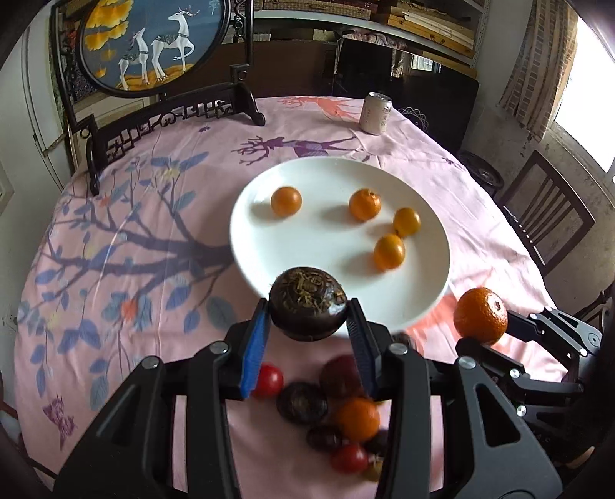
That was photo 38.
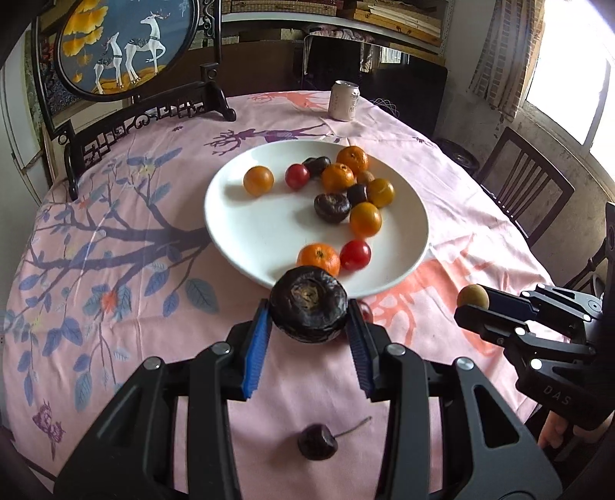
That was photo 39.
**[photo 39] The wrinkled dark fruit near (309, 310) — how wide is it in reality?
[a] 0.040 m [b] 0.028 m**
[a] 0.040 m

